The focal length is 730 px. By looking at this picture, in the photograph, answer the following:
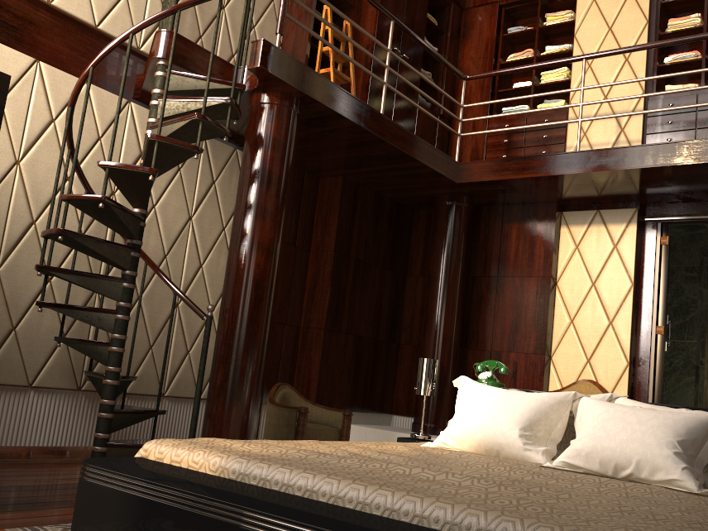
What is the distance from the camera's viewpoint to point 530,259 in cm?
585

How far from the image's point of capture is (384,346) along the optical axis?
20.5 feet

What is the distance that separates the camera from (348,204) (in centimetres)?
586

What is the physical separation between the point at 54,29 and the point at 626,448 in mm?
3746

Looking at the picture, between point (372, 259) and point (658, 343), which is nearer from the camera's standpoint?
point (658, 343)

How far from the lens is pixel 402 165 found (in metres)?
5.35

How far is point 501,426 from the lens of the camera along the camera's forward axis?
105 inches

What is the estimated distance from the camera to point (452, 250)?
5.90m

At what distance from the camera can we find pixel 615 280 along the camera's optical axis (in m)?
5.50

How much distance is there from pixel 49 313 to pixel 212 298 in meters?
1.20

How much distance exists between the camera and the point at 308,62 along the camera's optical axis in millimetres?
5468

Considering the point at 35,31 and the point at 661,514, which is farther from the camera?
the point at 35,31

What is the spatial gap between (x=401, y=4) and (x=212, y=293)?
2.95m

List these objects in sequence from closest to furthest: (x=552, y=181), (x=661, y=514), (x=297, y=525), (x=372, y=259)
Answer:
(x=297, y=525) → (x=661, y=514) → (x=552, y=181) → (x=372, y=259)

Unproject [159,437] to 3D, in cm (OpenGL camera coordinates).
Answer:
(-125, -110, -470)

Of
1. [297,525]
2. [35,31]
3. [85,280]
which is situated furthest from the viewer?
[35,31]

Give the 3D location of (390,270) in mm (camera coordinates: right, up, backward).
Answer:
(319, -39, -6336)

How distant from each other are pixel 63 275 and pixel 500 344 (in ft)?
11.3

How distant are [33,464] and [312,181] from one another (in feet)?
9.79

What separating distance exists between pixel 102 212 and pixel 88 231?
2.39 feet

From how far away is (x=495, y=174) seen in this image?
5456 millimetres

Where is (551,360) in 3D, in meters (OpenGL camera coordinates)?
(1.53, -0.74, -5.69)

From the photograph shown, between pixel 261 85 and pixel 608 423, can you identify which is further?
pixel 261 85
